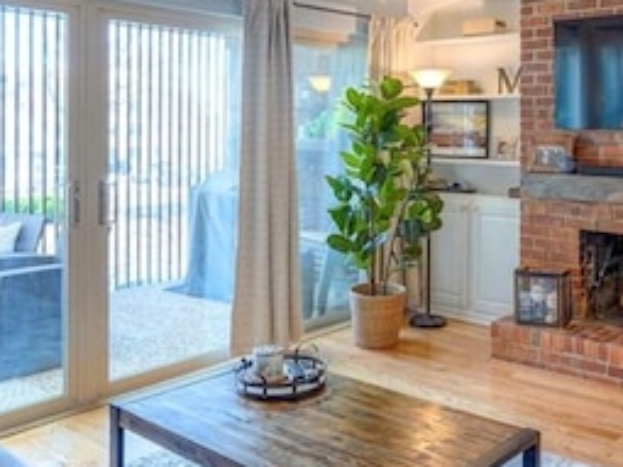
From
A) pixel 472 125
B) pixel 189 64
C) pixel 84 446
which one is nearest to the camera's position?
pixel 84 446

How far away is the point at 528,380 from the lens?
383 cm

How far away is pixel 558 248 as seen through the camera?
13.4ft

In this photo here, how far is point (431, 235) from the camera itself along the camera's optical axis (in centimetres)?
518

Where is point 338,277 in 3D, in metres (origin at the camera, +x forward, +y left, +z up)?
(5.13, -0.21, -0.29)

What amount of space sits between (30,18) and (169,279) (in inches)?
59.3

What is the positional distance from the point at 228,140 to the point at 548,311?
2.09 meters

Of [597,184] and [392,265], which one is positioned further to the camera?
[392,265]

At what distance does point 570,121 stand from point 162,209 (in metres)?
2.32

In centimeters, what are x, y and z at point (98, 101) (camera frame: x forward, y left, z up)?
(379, 101, 67)

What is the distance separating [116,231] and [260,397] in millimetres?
1737

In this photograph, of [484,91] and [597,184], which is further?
[484,91]

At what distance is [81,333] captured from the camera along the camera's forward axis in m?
3.90

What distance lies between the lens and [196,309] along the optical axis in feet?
14.4

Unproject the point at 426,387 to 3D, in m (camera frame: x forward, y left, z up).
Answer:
(3.85, -0.62, -0.80)

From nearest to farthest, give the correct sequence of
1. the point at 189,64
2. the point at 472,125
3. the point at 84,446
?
the point at 84,446, the point at 189,64, the point at 472,125

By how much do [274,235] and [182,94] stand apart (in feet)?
3.16

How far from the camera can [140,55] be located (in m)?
3.94

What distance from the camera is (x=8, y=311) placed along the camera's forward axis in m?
3.72

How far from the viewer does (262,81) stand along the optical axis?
424 cm

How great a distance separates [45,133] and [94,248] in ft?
1.98

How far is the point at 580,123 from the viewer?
3.87 meters
